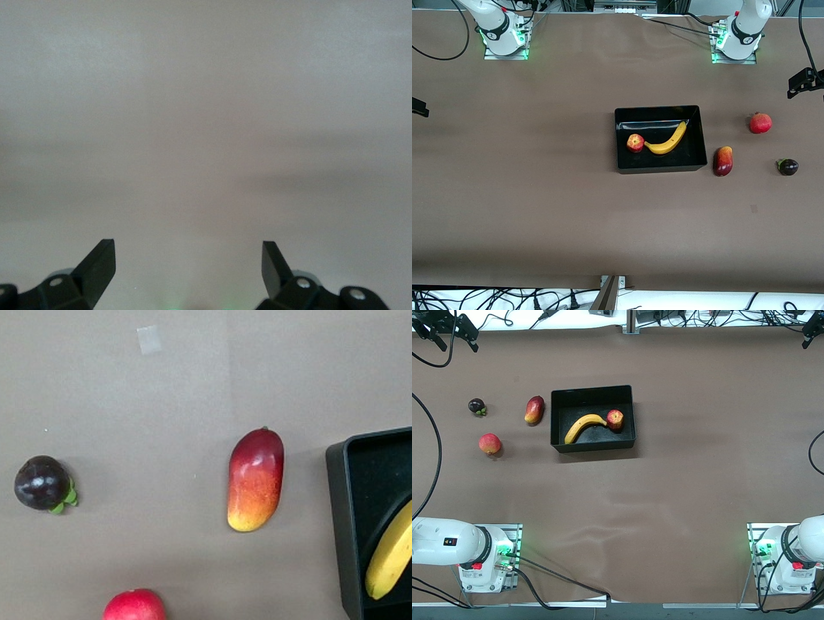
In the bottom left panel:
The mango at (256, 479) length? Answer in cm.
11.7 cm
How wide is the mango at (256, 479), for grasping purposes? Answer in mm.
62 mm
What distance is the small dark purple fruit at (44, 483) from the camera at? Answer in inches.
19.6 in
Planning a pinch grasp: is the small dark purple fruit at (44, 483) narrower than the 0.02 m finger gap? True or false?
False
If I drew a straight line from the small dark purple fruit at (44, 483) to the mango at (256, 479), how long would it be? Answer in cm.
23.7 cm
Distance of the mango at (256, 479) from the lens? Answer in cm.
50.3 cm
